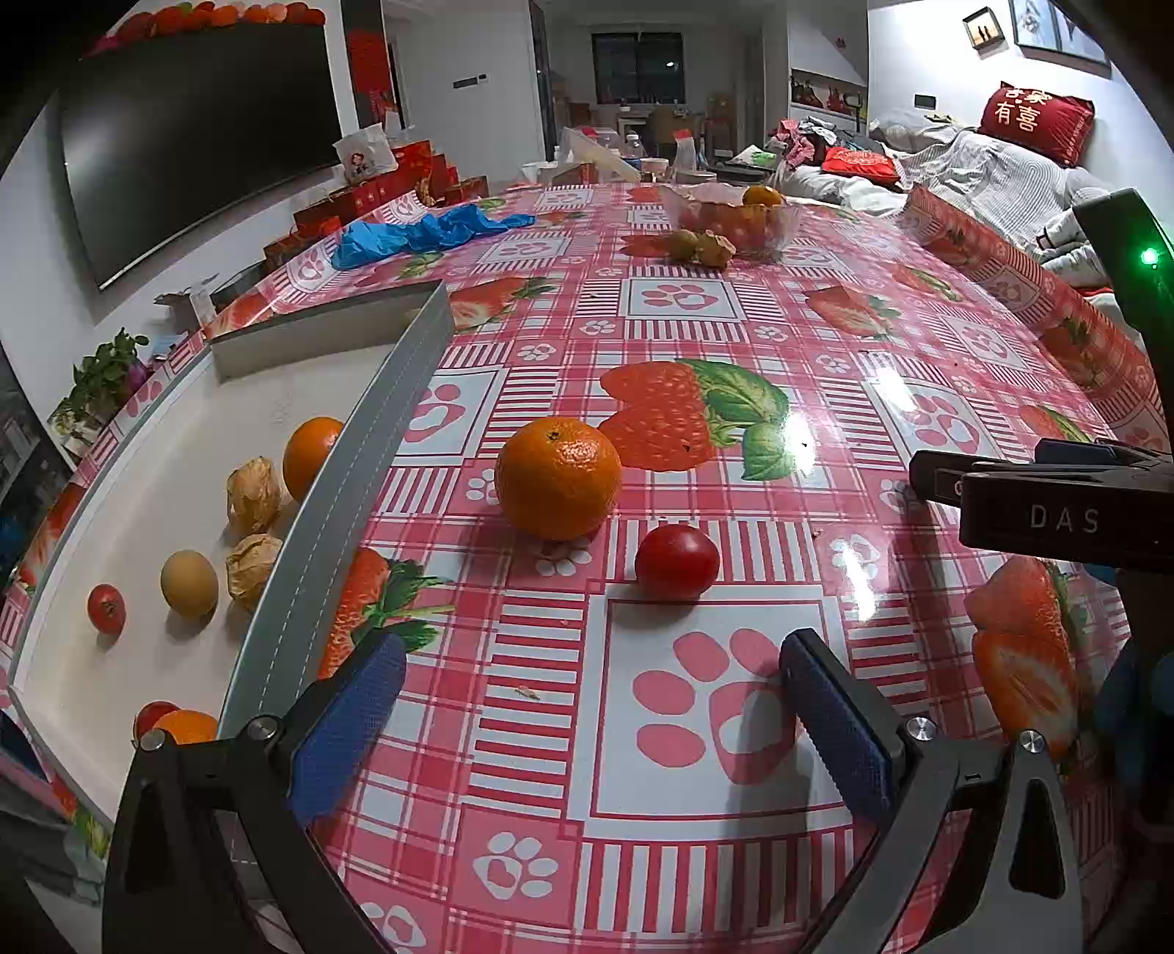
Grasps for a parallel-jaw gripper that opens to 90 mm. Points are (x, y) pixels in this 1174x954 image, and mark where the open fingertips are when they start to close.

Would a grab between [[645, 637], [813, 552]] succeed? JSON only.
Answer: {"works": false, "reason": "slips"}

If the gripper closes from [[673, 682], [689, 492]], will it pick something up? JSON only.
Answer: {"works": true}

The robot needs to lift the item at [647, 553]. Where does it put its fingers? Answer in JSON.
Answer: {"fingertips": [[638, 658], [710, 509]]}

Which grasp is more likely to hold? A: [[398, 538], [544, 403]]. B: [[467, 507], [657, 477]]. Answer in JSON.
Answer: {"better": "B", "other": "misses"}

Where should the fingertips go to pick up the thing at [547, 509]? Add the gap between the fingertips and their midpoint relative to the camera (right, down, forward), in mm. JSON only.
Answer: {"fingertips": [[484, 595], [625, 430]], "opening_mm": 81, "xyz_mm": [-9, 0, 146]}

